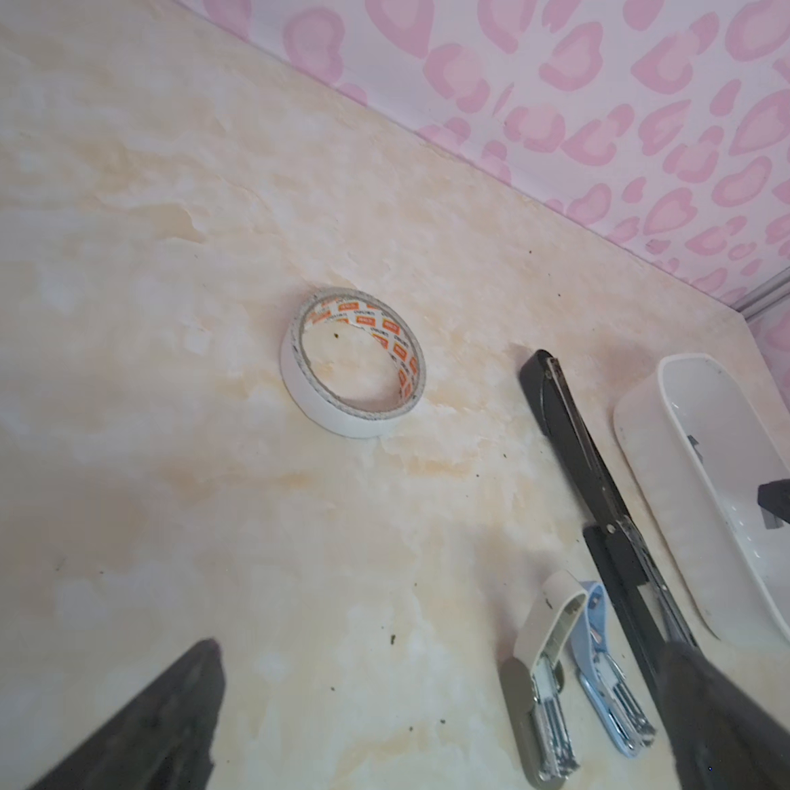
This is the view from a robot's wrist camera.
Question: Tell me the sideways offset of the tape roll at pixel (347,307) relative to the end effector. Answer in m.
Answer: left by 0.057

Question: Which way to the white tray at pixel (741,572) from the tool tip, left or right?
Answer: right

Question: in gripper frame, up/down to the tape roll at pixel (347,307) in m?
Answer: up by 0.005

Question: Depth of the white tray at pixel (741,572) from the viewer in m? Just the number.
Answer: 0.345

Question: Would moving the gripper 0.5 m in its pointing direction leave it still before the tape roll at pixel (347,307)? Answer yes or no.
Answer: No

